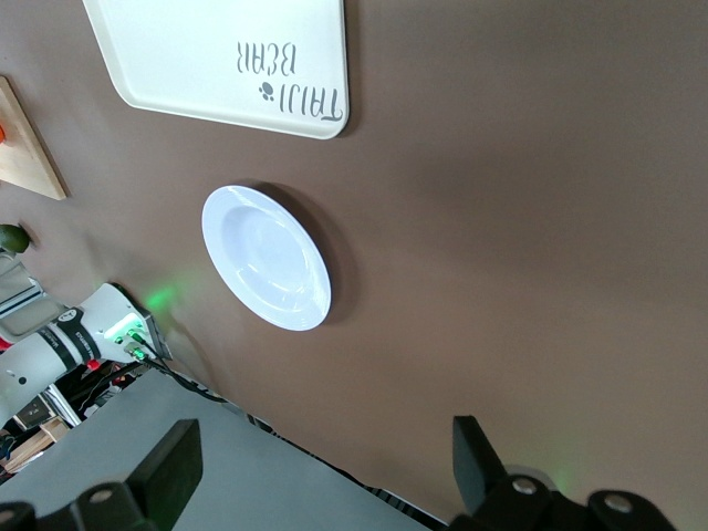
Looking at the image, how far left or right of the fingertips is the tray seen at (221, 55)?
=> Should be 13.1 cm left.
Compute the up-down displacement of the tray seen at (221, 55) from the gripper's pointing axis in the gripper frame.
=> Just 25.2 cm up.
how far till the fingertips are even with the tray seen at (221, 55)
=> Looks like 32.7 cm.
